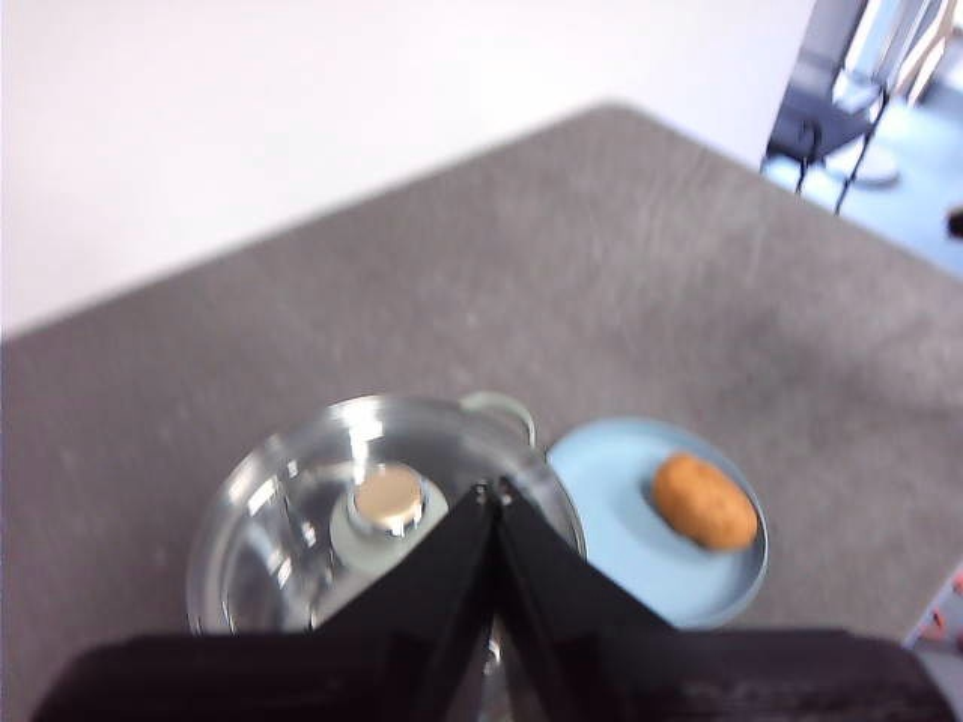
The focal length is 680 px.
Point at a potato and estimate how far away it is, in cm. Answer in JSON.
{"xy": [704, 501], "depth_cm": 57.0}
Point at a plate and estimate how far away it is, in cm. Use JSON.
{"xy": [616, 483], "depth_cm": 63.5}
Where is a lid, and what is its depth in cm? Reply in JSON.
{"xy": [303, 498], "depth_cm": 47.5}
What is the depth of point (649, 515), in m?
0.61
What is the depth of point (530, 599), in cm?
8.6
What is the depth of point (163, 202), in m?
0.76
